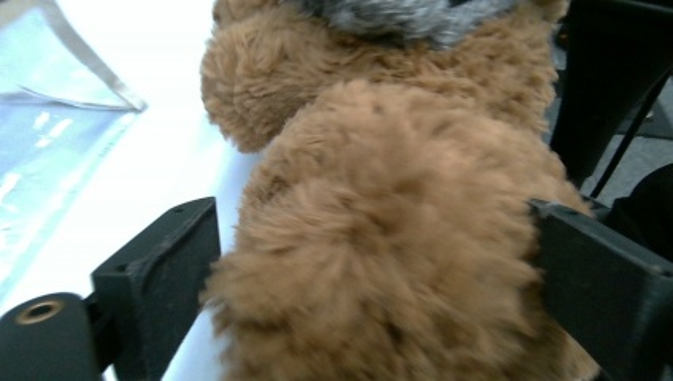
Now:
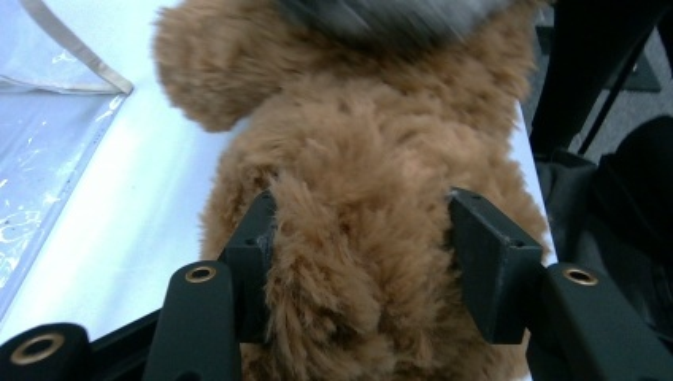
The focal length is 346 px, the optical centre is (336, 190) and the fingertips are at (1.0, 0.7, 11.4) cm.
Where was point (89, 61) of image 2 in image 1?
[106, 77]
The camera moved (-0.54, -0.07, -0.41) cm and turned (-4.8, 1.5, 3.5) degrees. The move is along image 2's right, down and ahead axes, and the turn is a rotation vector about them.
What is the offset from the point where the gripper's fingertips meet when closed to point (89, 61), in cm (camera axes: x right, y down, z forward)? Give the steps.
In image 1: (106, 77)
Lens distortion: small, but the point shifts too little to triangulate reliably
Estimated depth ≈ 23.8 cm
Right of the camera ≈ -17.2 cm
Down from the camera ≈ -9.0 cm
From the fingertips = (right, down, depth) - fingertips = (-17.2, -9.0, 23.8) - (1.0, 0.7, 11.4) = (-18.2, -9.7, 12.4) cm
Between the fingers? no
